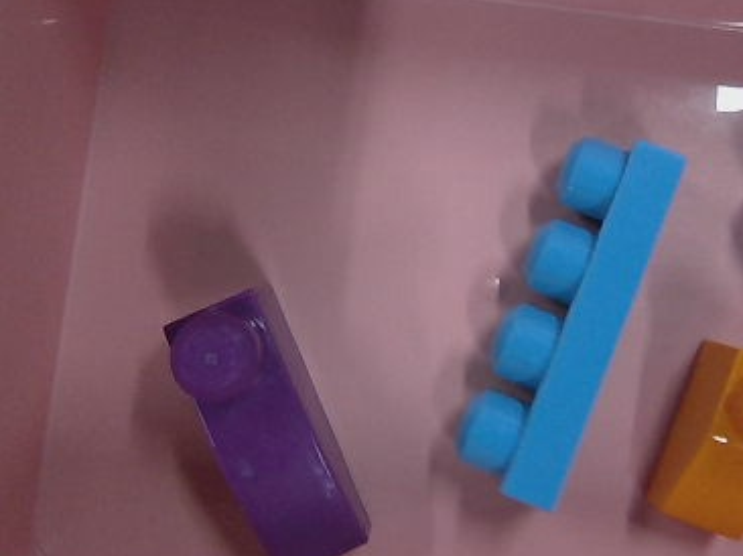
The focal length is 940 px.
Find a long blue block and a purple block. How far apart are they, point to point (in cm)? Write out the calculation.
Long blue block: pixel (618, 187), depth ≈ 32.8 cm
Purple block: pixel (234, 358), depth ≈ 28.5 cm
Gap across the image ≈ 13.2 cm
Depth gap = 32.8 - 28.5 = 4.3 cm
Total distance = sqrt(gap across the image^2 + depth gap^2) = sqrt(13.2^2 + 4.3^2) = 13.9 cm
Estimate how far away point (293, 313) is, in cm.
34.4
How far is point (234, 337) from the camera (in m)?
0.286
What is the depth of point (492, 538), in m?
0.343
